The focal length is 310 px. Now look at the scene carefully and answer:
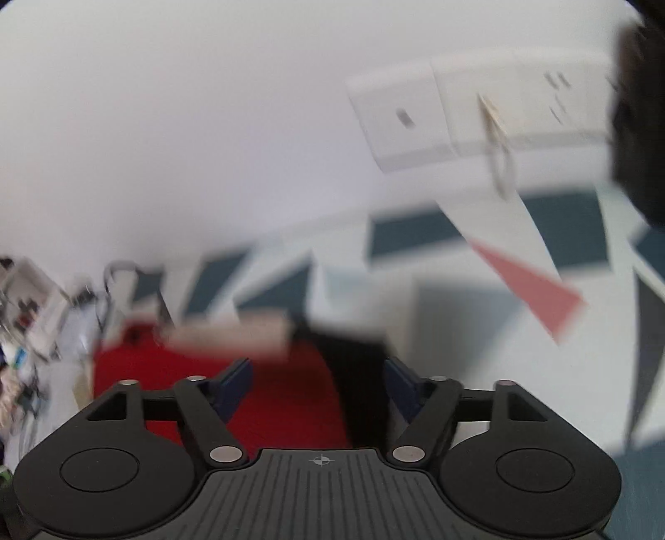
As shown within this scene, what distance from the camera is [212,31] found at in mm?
206

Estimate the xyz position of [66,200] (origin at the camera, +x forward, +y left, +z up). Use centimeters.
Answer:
(42.3, 46.8, 16.1)

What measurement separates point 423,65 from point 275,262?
0.963 feet

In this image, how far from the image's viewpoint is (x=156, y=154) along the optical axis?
0.336 meters

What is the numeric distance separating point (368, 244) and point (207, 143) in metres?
0.223

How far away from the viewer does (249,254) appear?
44.7 centimetres

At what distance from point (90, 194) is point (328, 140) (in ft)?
1.348

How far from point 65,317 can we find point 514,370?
1014 millimetres

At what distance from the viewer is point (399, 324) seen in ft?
0.895

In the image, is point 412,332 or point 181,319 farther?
point 181,319

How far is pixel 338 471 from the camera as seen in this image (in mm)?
53

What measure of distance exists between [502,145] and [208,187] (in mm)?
351

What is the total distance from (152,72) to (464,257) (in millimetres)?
384

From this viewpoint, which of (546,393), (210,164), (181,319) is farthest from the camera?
(181,319)

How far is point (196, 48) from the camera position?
0.725 feet

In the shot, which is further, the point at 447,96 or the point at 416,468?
the point at 447,96

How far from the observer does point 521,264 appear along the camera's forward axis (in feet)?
0.819

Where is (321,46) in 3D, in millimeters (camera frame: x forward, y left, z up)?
(215, -3, 212)

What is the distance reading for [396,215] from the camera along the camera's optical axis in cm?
35.6

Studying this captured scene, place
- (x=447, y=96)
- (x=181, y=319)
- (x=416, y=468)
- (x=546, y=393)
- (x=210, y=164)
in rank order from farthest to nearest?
(x=181, y=319)
(x=210, y=164)
(x=447, y=96)
(x=546, y=393)
(x=416, y=468)

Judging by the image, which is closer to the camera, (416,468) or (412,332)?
(416,468)

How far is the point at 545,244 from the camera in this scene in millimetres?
248

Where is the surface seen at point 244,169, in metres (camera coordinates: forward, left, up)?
(0.344, 0.087, 0.139)
